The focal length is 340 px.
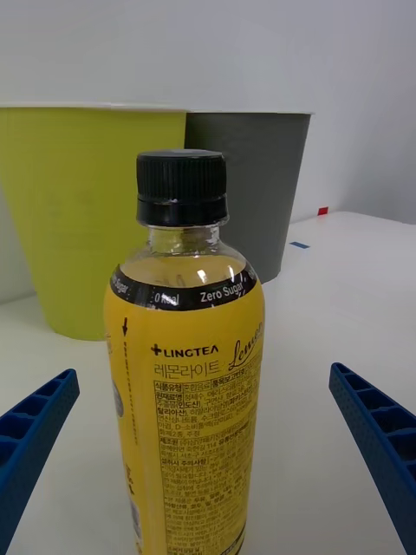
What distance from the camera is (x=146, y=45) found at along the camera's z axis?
45.6 cm

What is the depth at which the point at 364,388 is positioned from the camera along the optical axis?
122mm

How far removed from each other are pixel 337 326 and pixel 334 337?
25 millimetres

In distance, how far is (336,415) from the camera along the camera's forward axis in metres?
0.274

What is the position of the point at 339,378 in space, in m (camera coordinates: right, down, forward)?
(0.050, 0.038, 0.128)

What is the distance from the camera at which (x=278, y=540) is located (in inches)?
7.49

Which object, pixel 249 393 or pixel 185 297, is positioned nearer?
pixel 185 297

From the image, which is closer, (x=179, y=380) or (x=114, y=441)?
(x=179, y=380)

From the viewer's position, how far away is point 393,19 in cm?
73.0

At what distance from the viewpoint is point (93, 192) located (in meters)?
0.293

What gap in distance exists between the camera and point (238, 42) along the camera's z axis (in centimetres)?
53.8

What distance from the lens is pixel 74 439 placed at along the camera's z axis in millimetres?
256

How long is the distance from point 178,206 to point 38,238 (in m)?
0.263

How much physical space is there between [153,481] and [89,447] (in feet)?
0.446

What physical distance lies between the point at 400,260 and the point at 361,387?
53.6 centimetres

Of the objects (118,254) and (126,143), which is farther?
(118,254)

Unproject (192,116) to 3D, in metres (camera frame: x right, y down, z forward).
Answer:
(-0.016, -0.187, 0.390)

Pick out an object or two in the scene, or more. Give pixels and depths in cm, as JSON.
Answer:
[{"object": "stubby PET bottle", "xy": [185, 381], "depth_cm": 11.2}, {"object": "light green bin", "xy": [81, 217], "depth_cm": 30.3}, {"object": "gray bin", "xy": [255, 187], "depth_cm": 42.5}]
